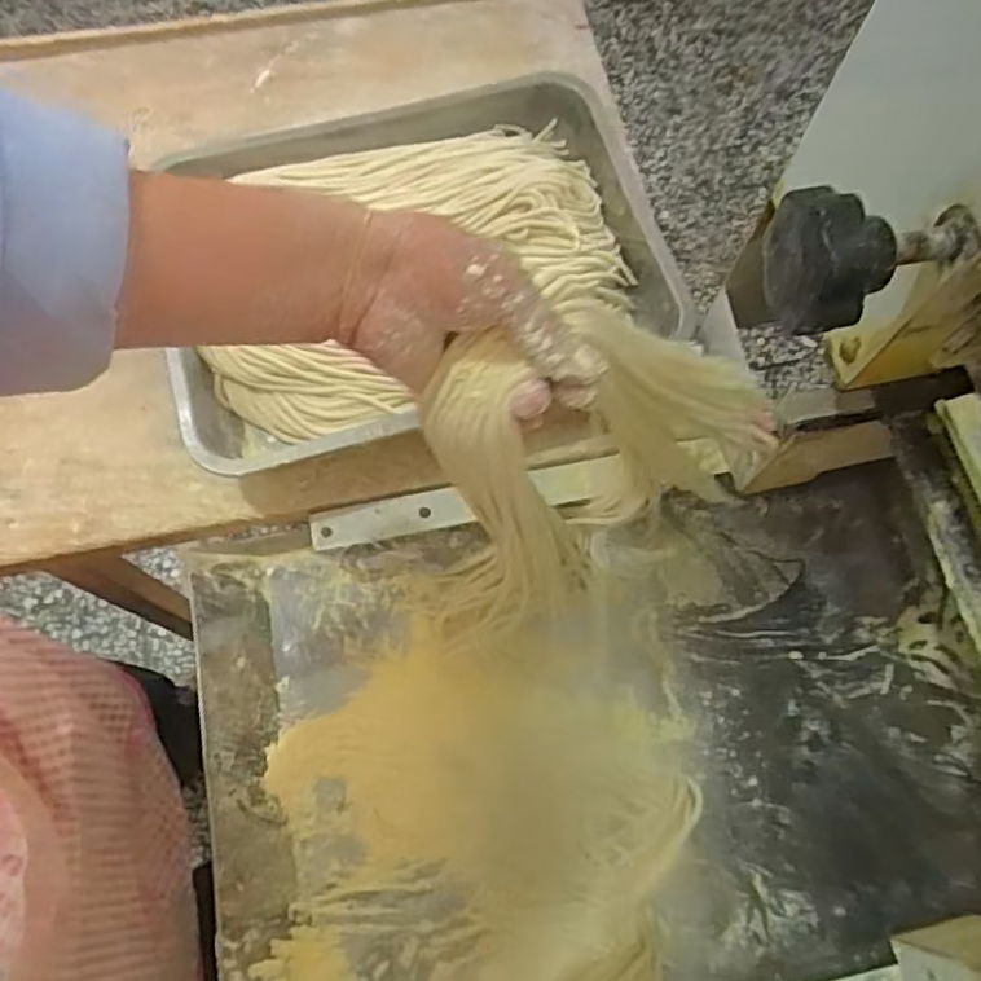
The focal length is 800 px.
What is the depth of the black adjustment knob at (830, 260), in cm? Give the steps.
Edge pixels: (825, 186), (825, 333)
Real span ~ 6.4 cm
Apparent span = 333 - 186 = 147 px
Distance from the camera = focal length * real span / apparent span = 800 * 6.4 / 147 = 34.8 cm
